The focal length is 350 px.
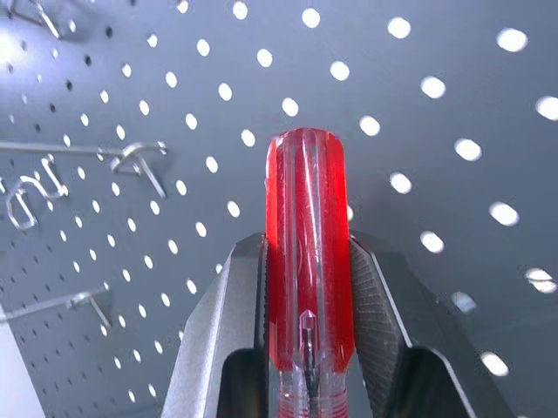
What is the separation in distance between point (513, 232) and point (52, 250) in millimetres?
276

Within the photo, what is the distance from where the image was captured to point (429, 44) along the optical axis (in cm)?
11.6

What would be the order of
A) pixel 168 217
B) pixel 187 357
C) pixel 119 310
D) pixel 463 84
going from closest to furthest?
pixel 187 357
pixel 463 84
pixel 168 217
pixel 119 310

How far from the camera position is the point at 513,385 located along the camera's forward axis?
0.12 m

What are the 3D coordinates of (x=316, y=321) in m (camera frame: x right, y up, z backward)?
(0.009, -0.026, -0.080)

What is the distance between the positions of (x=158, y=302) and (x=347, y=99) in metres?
0.15

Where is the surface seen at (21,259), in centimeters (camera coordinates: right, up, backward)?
(-20.7, -3.9, -27.2)

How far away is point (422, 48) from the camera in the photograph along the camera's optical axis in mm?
117

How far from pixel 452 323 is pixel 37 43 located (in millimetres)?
269

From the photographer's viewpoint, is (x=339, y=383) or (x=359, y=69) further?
(x=359, y=69)

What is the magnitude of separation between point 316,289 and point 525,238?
75 millimetres

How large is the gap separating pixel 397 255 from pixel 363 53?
8.3 centimetres

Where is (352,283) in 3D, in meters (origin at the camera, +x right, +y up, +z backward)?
(0.018, -0.018, -0.085)

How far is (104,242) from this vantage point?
0.21 m

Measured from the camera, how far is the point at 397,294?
67mm

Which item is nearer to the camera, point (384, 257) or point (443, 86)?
point (384, 257)

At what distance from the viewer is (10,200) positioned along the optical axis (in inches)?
10.00

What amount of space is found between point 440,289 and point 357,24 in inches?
4.00

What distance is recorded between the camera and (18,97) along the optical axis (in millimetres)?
232

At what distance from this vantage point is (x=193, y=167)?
16.9 cm

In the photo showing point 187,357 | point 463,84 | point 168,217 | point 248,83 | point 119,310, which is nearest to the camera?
point 187,357

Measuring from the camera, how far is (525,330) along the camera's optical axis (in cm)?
11.2

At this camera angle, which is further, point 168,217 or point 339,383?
point 168,217
